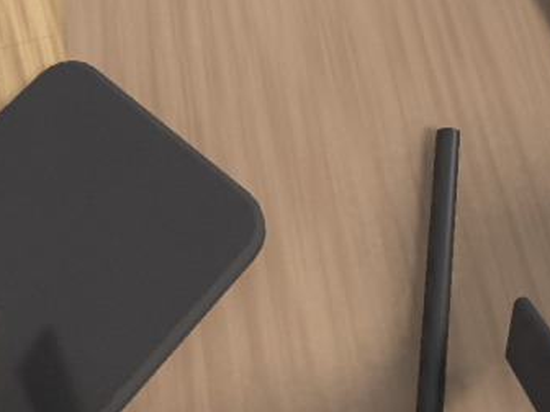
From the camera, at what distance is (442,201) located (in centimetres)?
14.0

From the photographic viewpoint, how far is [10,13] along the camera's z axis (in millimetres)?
170

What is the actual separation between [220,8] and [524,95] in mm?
80

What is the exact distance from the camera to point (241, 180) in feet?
0.493

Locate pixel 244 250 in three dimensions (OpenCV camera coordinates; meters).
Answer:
(-0.007, 0.010, 0.137)

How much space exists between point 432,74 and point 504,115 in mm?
20

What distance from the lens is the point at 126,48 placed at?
0.536 feet

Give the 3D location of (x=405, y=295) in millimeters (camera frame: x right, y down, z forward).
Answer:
(28, 19, 140)

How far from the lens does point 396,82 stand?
156 millimetres

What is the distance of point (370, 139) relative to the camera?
15.2 centimetres

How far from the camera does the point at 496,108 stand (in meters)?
0.152

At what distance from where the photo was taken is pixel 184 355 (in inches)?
5.47

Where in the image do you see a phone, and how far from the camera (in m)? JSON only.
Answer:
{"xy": [63, 268], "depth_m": 0.138}
